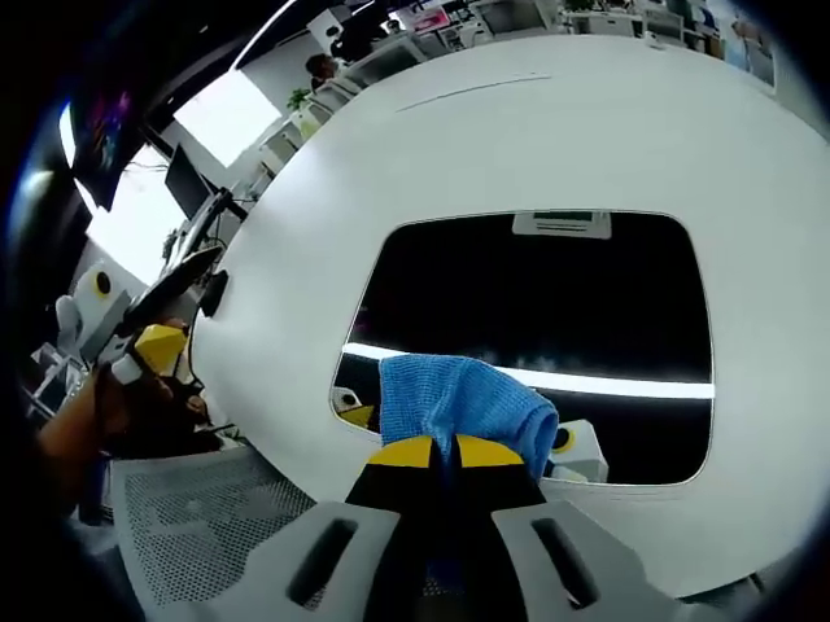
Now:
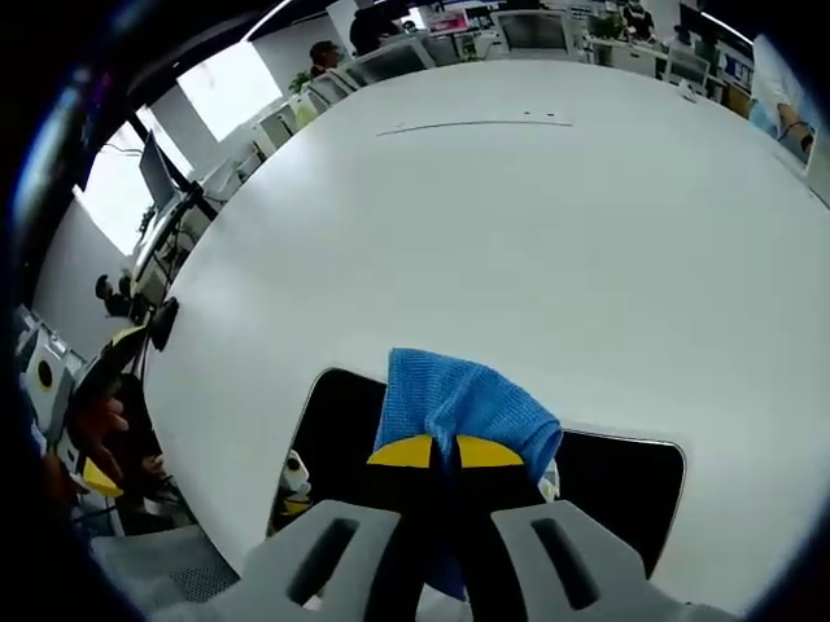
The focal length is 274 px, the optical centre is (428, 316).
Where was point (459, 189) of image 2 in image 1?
[471, 124]
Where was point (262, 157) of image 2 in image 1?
[272, 174]
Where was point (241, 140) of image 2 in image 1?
[249, 163]
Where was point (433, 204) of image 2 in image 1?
[454, 134]
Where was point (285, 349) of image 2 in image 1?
[352, 239]
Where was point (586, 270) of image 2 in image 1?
[568, 142]
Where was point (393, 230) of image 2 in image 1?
[427, 153]
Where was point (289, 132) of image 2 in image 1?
[295, 147]
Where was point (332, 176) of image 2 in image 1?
[365, 143]
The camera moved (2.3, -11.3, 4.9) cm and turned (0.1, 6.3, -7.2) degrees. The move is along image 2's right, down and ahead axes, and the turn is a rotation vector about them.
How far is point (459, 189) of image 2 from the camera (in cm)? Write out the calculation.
Same point in image 1: (471, 124)
Lens distortion: too large to triangulate
Depth: about 23.0 cm
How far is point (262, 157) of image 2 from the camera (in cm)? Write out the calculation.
Same point in image 1: (272, 174)
Lens distortion: too large to triangulate
Depth: about 347.6 cm
